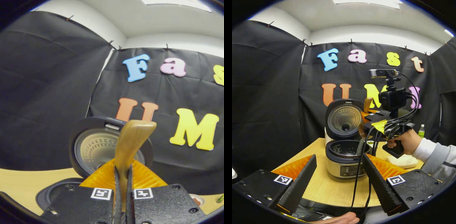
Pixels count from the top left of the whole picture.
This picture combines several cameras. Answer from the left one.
Check if the spot at pixel (133, 50) is closer to camera than the raised lid at (97, 148). Yes or no?
no
What's the z-distance of the spoon at (129, 144) from the camera, in centimeters? A rough figure will do. Tell me briefly.
10 centimeters or so.
Estimate the real-world distance between the spot at pixel (133, 50) and the raised lid at (97, 148). Report lengths in centimeters. A rough figure will do. Tell me briefly.
I get 124 centimeters.
